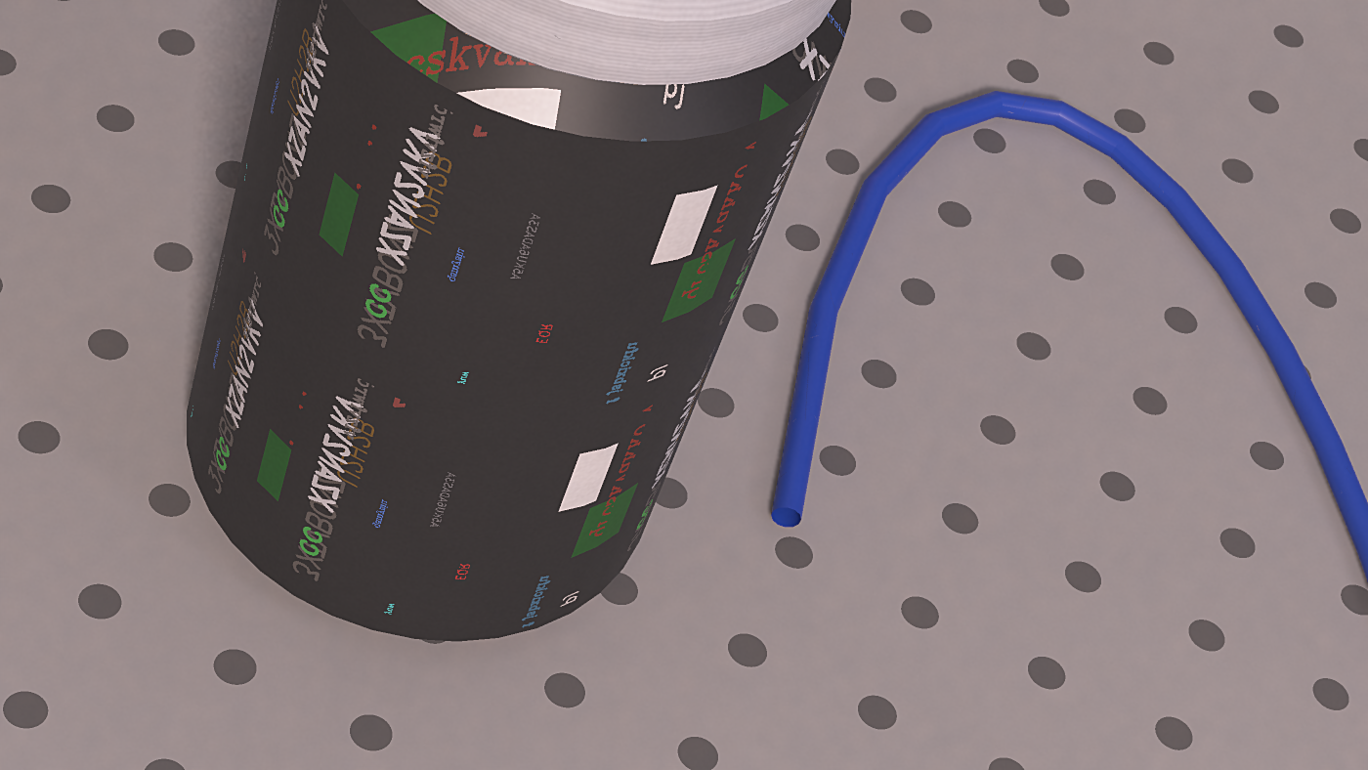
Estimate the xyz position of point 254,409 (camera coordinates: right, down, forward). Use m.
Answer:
(-0.062, 0.004, 0.449)

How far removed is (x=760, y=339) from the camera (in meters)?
0.534

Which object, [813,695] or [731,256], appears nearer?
[731,256]

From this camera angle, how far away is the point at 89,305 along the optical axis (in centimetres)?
50.0

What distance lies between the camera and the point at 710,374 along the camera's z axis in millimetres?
525

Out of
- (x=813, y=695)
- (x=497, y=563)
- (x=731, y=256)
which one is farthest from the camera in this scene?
(x=813, y=695)

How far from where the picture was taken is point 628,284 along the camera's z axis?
0.412 metres

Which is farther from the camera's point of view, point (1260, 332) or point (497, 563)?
point (1260, 332)

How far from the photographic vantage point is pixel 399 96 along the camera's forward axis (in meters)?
0.392

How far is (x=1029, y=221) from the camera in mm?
570

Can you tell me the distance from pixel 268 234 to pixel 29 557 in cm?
7.2

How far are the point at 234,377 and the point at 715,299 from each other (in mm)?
74

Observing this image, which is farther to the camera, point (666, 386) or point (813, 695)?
point (813, 695)

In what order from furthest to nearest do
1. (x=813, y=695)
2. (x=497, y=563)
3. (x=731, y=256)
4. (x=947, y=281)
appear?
(x=947, y=281) > (x=813, y=695) > (x=497, y=563) > (x=731, y=256)

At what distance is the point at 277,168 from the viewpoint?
421 mm

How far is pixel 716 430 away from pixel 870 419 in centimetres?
2.8

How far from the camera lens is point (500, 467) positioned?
43.7 centimetres

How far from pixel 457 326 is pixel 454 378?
1.0cm

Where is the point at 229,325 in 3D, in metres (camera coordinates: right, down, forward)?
(-0.065, -0.009, 0.450)

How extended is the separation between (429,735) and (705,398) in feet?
0.285

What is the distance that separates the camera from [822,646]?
1.621 ft

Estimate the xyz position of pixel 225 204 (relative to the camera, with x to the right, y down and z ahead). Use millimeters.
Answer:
(-77, -30, 522)
